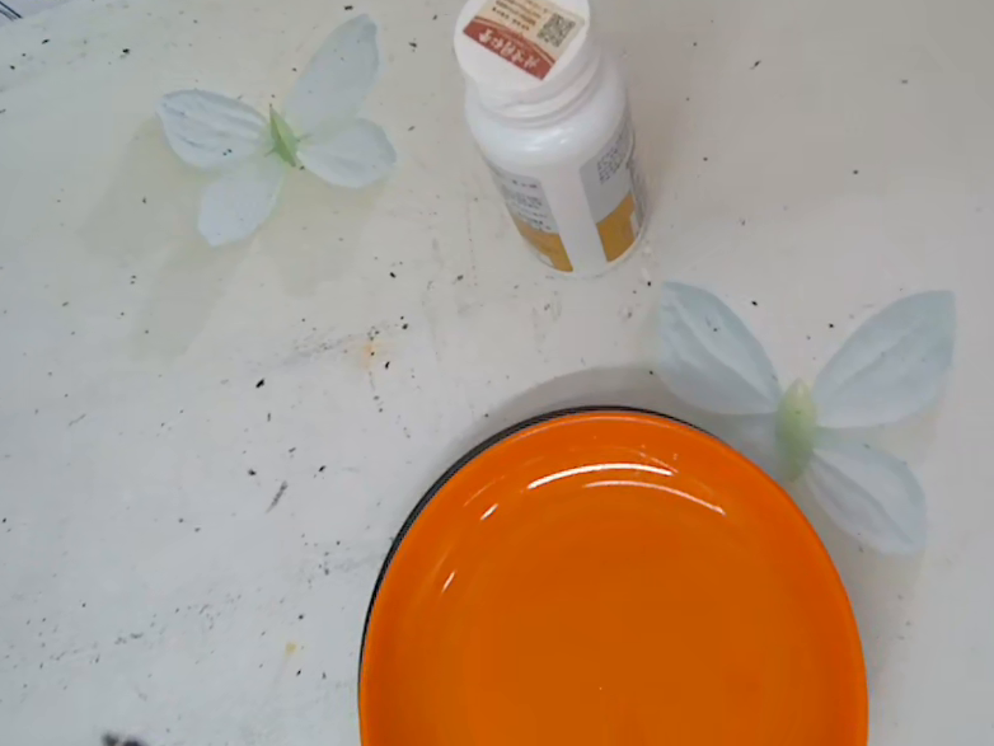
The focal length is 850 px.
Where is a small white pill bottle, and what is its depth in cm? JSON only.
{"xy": [544, 88], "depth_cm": 23.0}
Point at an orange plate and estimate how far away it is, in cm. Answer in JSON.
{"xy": [613, 650], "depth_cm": 27.3}
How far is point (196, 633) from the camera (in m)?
0.304
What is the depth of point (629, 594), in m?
0.277
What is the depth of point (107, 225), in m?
0.368
